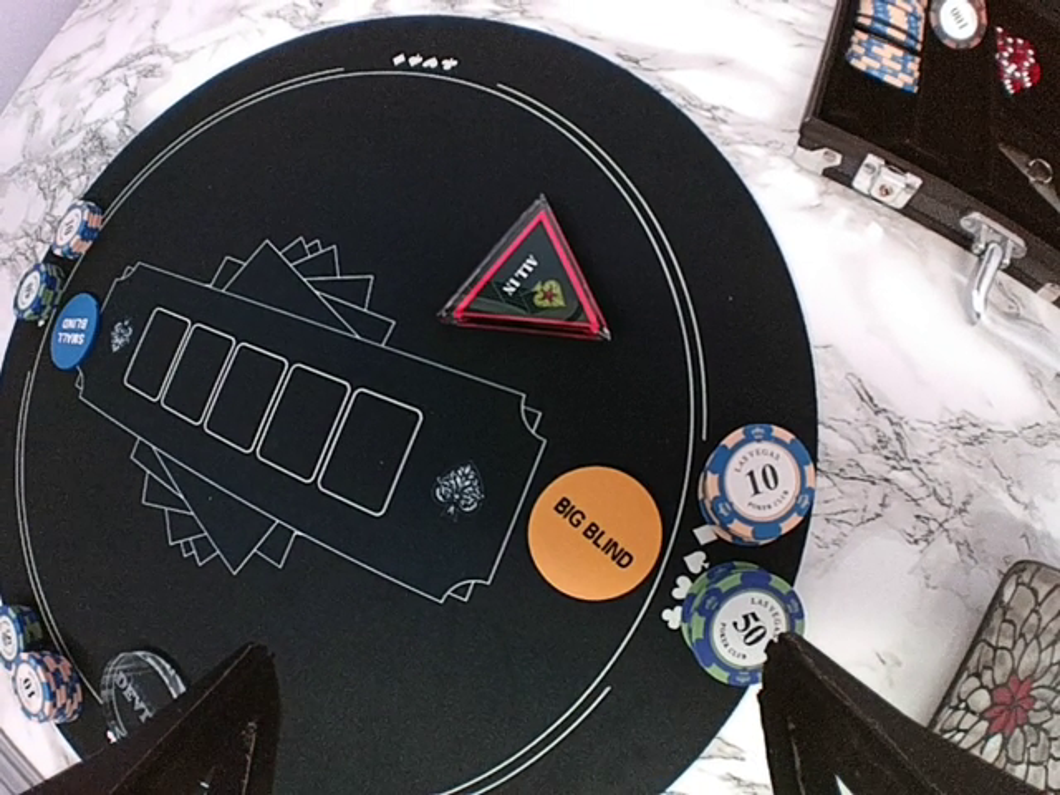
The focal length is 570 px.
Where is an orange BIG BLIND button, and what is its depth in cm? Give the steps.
Location: (593, 539)
Edges: (595, 467), (595, 600)
Apparent span = 600 - 467 = 133 px
Real span ≈ 4.9 cm
Distance from the camera = focal length × real span / apparent span = 570 × 4.9 / 133 = 21.0 cm
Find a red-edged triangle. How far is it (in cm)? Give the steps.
Location: (527, 285)
Edges: (457, 324), (579, 265)
Apparent span = √((579 - 457)² + (324 - 265)²) = 136 px
Real span ≈ 5.5 cm
Distance from the camera = focal length × real span / apparent span = 570 × 5.5 / 136 = 23.1 cm
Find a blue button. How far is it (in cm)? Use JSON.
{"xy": [75, 327], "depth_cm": 27.5}
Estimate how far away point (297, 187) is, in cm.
27.0
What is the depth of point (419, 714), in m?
0.197
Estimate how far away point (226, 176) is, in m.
0.284
